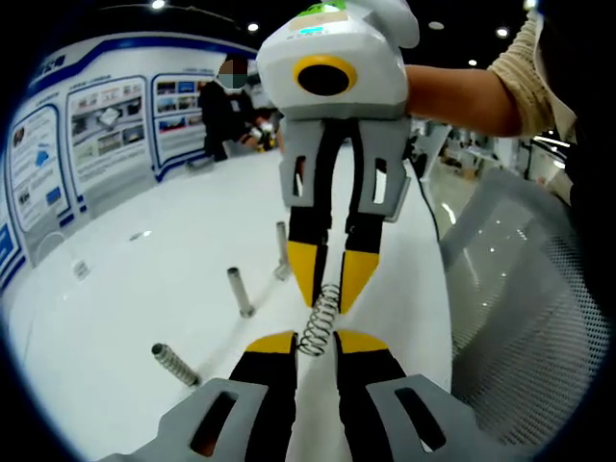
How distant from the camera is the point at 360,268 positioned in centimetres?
11.7

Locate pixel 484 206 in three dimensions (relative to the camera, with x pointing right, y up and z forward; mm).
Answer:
(252, 42, 215)

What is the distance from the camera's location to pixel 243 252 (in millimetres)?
296

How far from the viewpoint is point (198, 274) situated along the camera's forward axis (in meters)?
0.250

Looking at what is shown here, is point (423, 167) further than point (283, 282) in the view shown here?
Yes

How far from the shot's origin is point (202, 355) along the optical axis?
14.9cm

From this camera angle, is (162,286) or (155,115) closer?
(162,286)

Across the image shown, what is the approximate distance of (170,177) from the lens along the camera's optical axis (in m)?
1.836

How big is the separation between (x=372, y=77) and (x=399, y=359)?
0.659ft

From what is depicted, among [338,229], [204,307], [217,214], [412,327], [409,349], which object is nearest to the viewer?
[409,349]

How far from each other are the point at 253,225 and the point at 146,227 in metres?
0.306

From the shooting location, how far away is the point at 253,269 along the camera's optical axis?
0.260 metres

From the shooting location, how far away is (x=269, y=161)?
1015mm

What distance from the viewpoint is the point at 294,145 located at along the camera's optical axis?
124 mm

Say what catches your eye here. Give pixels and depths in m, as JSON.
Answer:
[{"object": "bare pin", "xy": [239, 292], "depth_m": 0.176}, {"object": "bench", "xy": [145, 290], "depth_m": 0.215}, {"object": "spring", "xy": [174, 364], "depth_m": 0.101}]

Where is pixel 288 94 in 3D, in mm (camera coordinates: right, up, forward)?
(-11, 72, 86)

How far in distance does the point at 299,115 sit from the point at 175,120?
247.6cm

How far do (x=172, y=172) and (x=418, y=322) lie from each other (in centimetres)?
248.8
